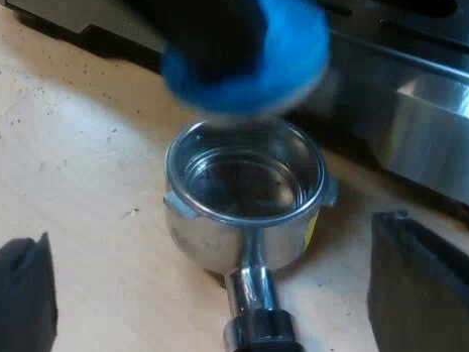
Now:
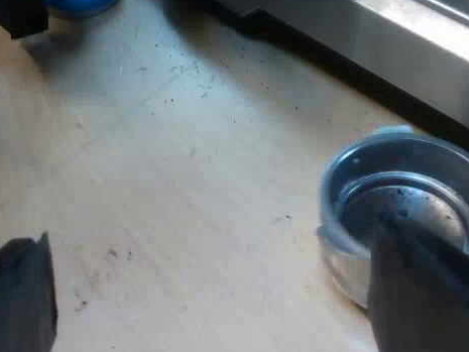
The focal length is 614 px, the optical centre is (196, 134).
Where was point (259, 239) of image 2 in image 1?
[111, 235]
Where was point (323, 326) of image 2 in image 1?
[173, 301]
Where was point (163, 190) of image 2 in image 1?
[15, 205]
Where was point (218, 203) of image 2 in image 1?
[69, 208]
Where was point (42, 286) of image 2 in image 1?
on the gripper
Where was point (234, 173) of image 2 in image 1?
[83, 179]
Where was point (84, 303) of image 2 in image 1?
out of view
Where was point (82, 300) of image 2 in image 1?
out of view
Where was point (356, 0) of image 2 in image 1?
hidden
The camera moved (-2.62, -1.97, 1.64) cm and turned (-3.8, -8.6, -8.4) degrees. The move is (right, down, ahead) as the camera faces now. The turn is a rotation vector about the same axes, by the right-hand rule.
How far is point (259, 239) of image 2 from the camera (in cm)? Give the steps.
Match in image 1: (111, 235)
Lens distortion: small
Without the rotation = (111, 235) rotated by (3.8, 8.6, 8.4) degrees = (193, 186)
Parallax in x = 193 - 259 = -66 px
Pixels from centre = 193 - 196 = -3 px
Depth = (focal length * move right - pixels from centre * move ahead) / parallax = (614 * (-2.62) - (-3) * 1.64) / (-66) = (-1608.68 - (-4.92)) / (-66) = -1603.76 / (-66) = 24.3 cm
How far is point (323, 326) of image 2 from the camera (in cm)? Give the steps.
Match in image 1: (173, 301)
Lens distortion: small
Without the rotation = (173, 301) rotated by (3.8, 8.6, 8.4) degrees = (244, 260)
Parallax in x = 244 - 323 = -79 px
Pixels from centre = 244 - 196 = 48 px
Depth = (focal length * move right - pixels from centre * move ahead) / parallax = (614 * (-2.62) - 48 * 1.64) / (-79) = (-1608.68 - 78.72) / (-79) = -1687.4 / (-79) = 21.4 cm
